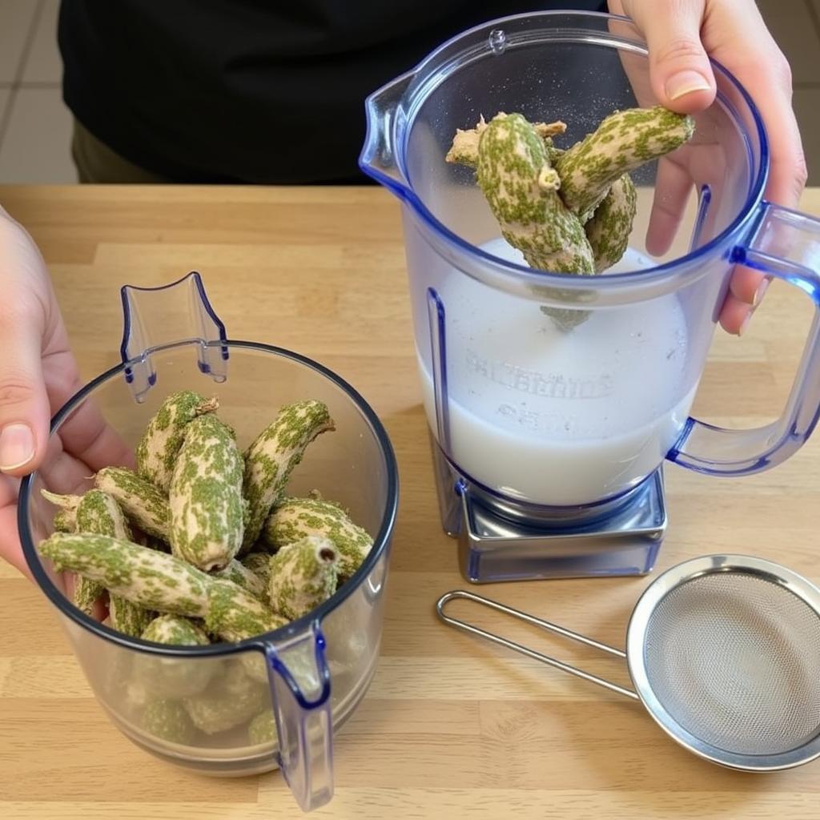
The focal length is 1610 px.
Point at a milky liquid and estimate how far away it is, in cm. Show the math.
Pixel: (559, 389)
Edges: (419, 367), (687, 409)
Size in pixels = sqrt((687 - 419)**2 + (409 - 367)**2) = 271 px
True size ~ 10.4 cm
Distance from the camera = focal length * true size / size in pixels = 1610 * 10.4 / 271 = 61.8 cm
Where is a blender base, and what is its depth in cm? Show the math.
Pixel: (549, 532)
Edges: (443, 524), (662, 539)
Size in pixels = sqrt((662 - 443)**2 + (539 - 524)**2) = 220 px
True size ~ 9.3 cm
Distance from the camera = focal length * true size / size in pixels = 1610 * 9.3 / 220 = 68.1 cm
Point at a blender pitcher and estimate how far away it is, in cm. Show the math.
Pixel: (260, 667)
Edges: (190, 277), (301, 806)
Size in pixels = sqrt((301 - 190)**2 + (806 - 277)**2) = 541 px
True size ~ 20.2 cm
Distance from the camera = focal length * true size / size in pixels = 1610 * 20.2 / 541 = 60.1 cm
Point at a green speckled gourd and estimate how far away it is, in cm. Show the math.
Pixel: (569, 184)
Edges: (503, 227), (689, 118)
Size in pixels = sqrt((689 - 503)**2 + (227 - 118)**2) = 216 px
True size ~ 7.8 cm
Distance from the camera = focal length * true size / size in pixels = 1610 * 7.8 / 216 = 58.1 cm
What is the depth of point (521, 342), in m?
0.618
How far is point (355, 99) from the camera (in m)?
0.864
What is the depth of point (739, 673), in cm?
65.3
